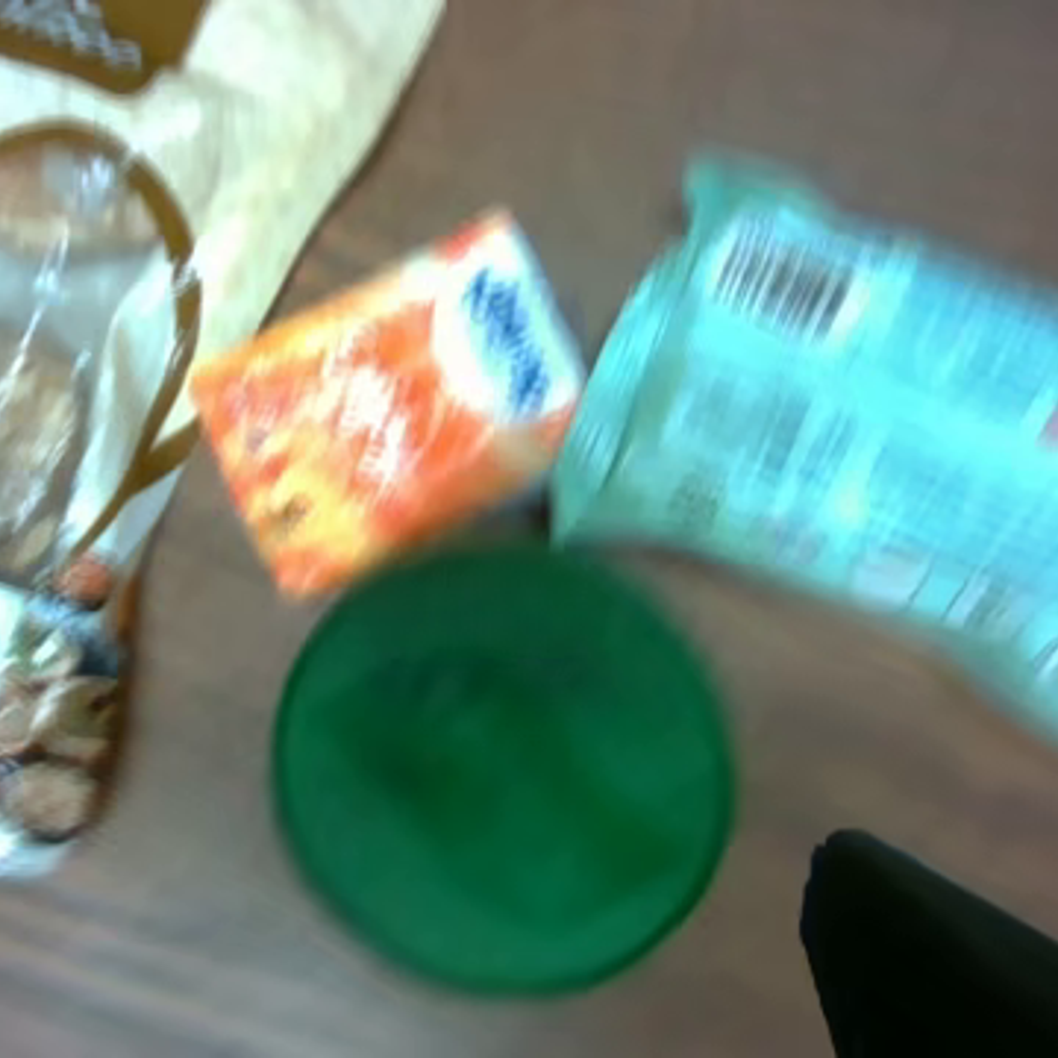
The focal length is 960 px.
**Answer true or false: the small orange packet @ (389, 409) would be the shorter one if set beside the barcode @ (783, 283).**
false

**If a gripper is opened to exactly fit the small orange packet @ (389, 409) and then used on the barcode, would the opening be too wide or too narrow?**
too wide

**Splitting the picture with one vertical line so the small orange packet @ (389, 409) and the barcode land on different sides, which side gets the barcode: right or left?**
right

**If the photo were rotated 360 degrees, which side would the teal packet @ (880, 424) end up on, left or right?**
right

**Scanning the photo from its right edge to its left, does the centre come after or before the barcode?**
after

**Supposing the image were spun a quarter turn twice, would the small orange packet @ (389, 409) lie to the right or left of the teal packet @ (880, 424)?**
right

